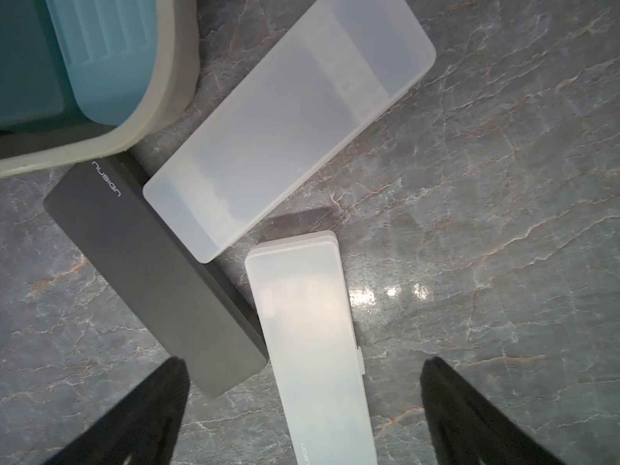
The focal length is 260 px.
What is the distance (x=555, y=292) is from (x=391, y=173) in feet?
0.487

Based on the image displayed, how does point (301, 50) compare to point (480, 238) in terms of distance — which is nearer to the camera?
point (301, 50)

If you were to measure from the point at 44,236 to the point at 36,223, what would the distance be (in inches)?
0.45

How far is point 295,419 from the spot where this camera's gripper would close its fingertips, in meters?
0.151

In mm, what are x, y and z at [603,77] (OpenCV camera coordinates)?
(180, -89, 165)

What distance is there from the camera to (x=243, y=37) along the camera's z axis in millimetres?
171

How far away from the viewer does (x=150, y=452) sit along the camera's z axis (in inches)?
3.07

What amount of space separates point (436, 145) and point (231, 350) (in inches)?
8.06

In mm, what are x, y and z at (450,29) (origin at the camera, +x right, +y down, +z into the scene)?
(87, -118, 163)

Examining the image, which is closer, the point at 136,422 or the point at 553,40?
the point at 136,422

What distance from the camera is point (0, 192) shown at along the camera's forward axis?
210 mm

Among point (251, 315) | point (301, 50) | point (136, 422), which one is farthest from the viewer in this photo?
point (251, 315)

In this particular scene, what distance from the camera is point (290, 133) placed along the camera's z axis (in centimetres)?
16.0

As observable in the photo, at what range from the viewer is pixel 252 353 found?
20.2cm

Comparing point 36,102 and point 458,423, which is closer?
point 458,423

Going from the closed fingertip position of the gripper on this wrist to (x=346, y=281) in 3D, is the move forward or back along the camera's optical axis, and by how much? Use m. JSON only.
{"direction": "forward", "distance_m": 0.114}

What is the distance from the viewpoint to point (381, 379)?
230mm

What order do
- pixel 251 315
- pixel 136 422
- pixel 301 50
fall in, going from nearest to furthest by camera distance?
pixel 136 422 < pixel 301 50 < pixel 251 315

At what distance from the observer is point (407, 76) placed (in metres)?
0.148

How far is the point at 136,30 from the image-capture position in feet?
0.489

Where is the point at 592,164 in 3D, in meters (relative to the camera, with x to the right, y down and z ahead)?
(0.185, -0.042, 0.178)

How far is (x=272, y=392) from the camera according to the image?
243mm

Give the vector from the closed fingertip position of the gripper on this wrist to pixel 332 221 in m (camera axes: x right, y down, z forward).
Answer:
(0.020, -0.057, 0.103)

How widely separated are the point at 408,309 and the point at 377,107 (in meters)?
0.144

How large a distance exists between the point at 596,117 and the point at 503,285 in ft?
0.379

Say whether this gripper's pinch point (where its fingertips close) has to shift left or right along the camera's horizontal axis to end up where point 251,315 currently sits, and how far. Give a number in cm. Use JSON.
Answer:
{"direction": "left", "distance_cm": 4.5}

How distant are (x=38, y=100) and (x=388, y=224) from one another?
0.248 meters
